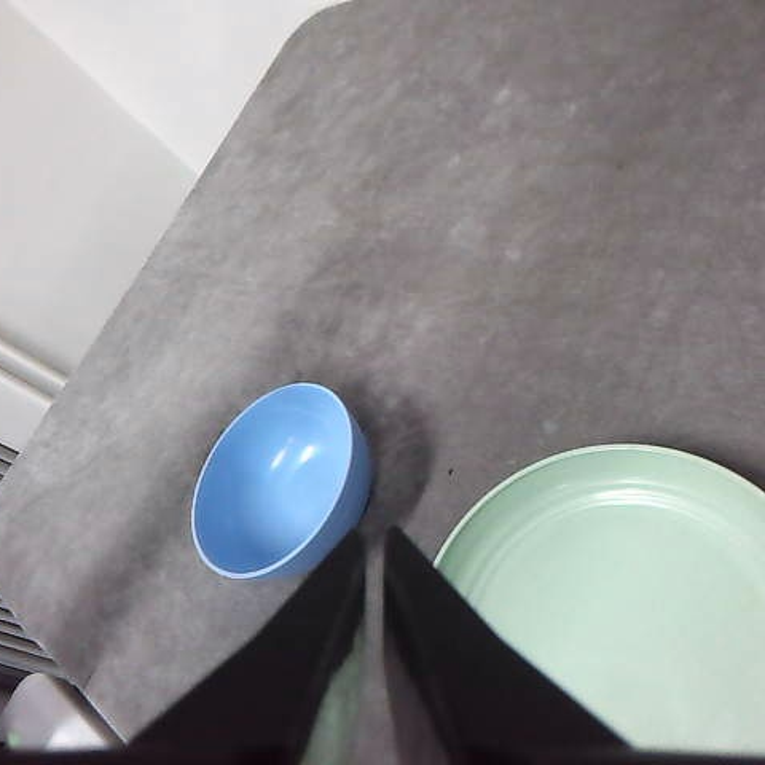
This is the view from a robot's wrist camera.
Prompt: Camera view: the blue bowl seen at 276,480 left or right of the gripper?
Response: left

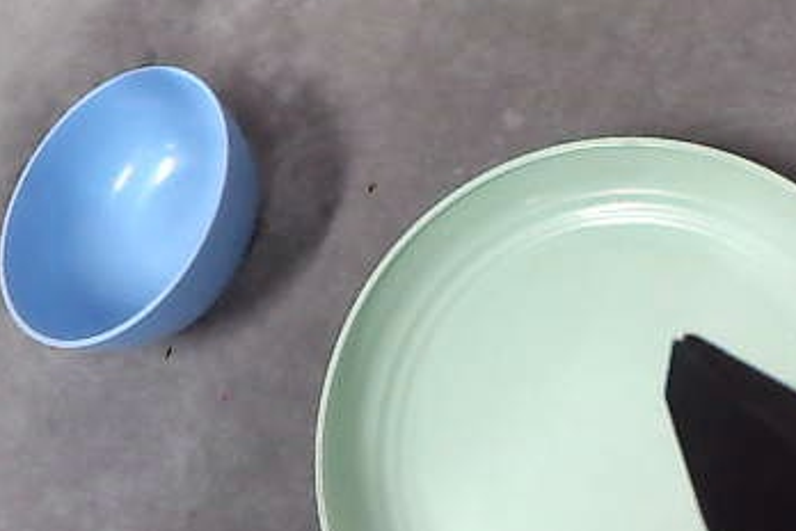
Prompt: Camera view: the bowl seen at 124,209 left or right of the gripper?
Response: left

